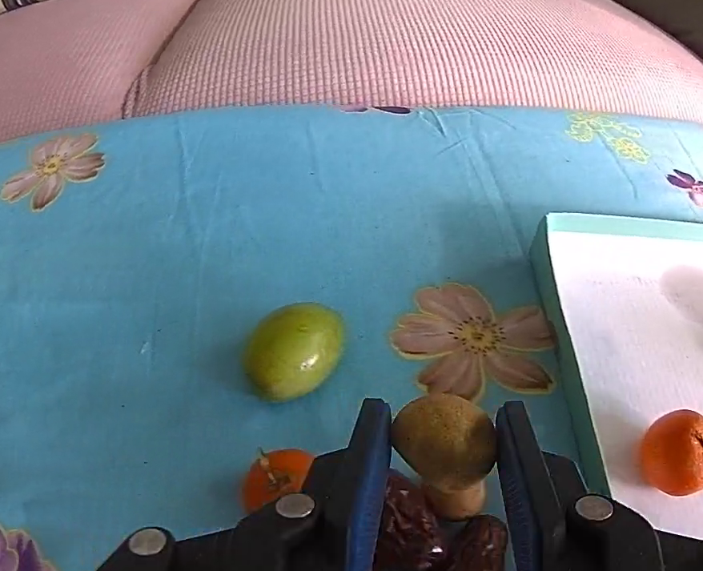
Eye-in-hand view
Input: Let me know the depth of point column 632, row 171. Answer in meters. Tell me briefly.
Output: Point column 632, row 171 has a depth from the camera of 0.326 m.
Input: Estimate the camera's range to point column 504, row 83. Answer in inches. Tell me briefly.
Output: The distance from the camera to point column 504, row 83 is 16.4 in.
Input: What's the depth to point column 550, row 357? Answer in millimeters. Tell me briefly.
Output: Seen from the camera, point column 550, row 357 lies at a depth of 226 mm.
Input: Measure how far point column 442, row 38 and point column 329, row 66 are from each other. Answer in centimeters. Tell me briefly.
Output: Straight-line distance, point column 442, row 38 to point column 329, row 66: 12.6 cm.
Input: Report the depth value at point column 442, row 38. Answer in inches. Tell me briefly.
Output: In this image, the depth of point column 442, row 38 is roughly 17.5 in.
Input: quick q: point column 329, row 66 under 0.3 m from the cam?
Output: No
